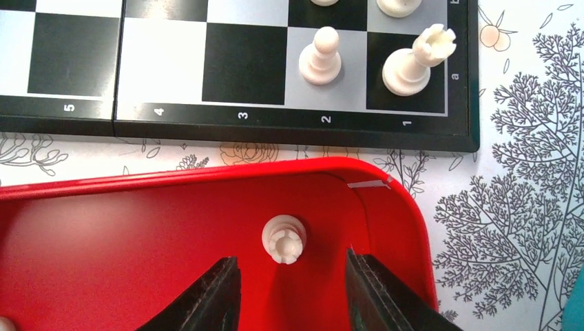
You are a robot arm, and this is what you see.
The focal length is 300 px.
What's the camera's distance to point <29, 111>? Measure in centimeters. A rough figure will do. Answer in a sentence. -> The distance between the lens and point <29, 111> is 11 cm.
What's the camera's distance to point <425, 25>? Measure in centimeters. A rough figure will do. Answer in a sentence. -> The distance between the lens and point <425, 25> is 12 cm.
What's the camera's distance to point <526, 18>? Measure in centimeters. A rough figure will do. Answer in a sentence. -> The distance between the lens and point <526, 18> is 14 cm.
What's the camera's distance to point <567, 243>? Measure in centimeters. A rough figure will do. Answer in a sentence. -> The distance between the lens and point <567, 243> is 13 cm.
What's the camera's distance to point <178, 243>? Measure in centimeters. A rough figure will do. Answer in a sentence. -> The distance between the lens and point <178, 243> is 12 cm.
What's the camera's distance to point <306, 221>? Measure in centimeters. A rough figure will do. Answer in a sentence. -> The distance between the lens and point <306, 221> is 12 cm.
